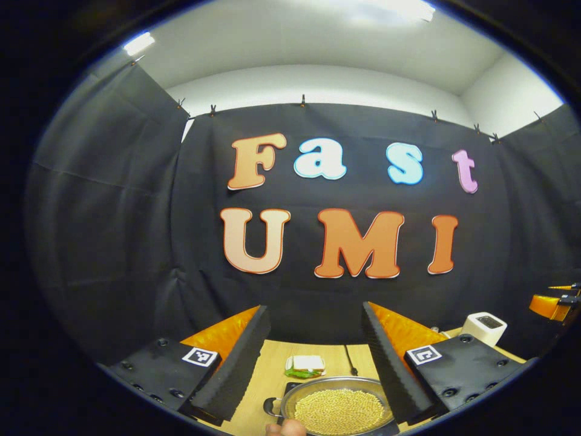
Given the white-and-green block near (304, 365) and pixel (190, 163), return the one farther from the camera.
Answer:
pixel (190, 163)
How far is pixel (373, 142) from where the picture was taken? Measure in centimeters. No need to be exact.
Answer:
79 cm
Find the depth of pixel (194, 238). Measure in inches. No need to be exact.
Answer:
36 in
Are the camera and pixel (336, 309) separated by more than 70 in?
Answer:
nope
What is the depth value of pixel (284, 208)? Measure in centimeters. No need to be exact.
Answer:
82 cm
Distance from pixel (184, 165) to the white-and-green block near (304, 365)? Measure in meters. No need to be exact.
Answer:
1.21 m
